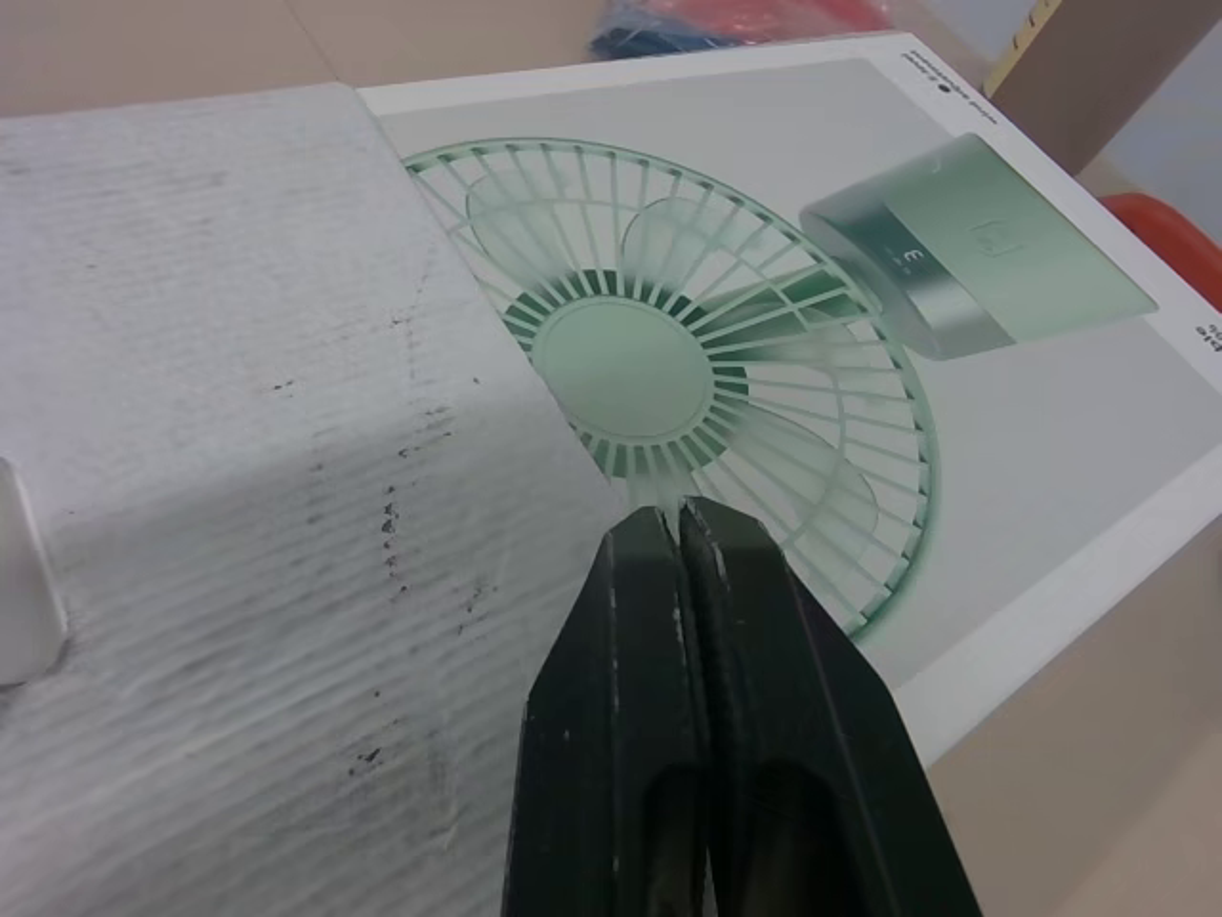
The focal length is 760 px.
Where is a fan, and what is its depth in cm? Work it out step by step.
Location: (718, 363)
Edges: (467, 144), (917, 548)
Size in pixels = √((917 - 467)² + (548 - 144)²) = 605 px
Actual size ≈ 10.7 cm
Depth = focal length · actual size / size in pixels = 760 · 10.7 / 605 = 13.4 cm
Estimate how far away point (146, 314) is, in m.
0.105
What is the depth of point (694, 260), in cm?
13.7
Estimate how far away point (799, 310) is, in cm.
13.7
